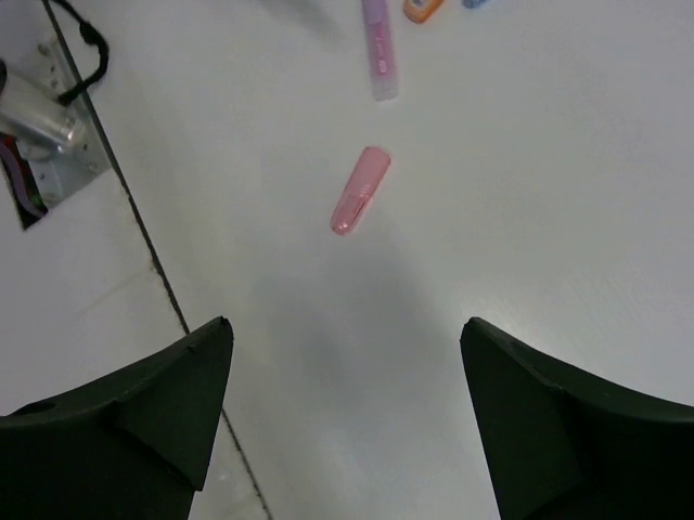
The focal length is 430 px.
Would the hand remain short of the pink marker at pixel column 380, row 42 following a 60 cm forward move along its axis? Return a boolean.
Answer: False
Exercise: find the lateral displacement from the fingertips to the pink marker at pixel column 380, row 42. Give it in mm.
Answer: 30 mm to the right
